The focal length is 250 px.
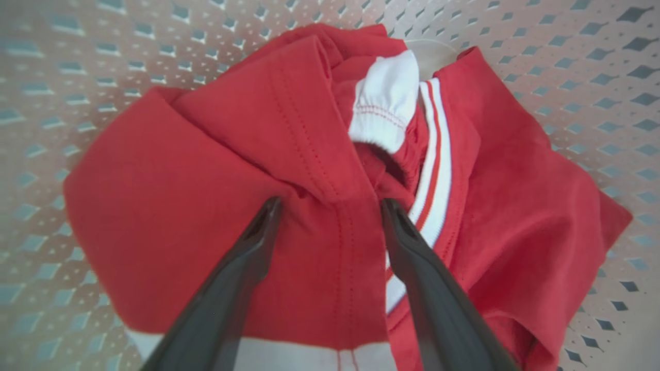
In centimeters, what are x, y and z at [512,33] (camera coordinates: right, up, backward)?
(10.5, 9.6, -13.8)

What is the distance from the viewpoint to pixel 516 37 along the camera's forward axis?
0.139m

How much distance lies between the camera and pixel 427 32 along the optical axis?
0.509 ft

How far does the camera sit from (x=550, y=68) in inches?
5.33

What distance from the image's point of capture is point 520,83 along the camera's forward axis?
0.502ft

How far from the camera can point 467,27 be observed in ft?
0.487

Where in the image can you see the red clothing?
(205,181)

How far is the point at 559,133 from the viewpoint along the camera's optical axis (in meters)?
0.146

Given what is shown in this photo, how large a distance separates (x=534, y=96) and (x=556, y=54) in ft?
0.084

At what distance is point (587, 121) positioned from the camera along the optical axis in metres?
0.132

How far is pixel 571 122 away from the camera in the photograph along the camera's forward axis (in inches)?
5.46

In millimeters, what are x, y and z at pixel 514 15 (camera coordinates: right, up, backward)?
(101, 101, -131)
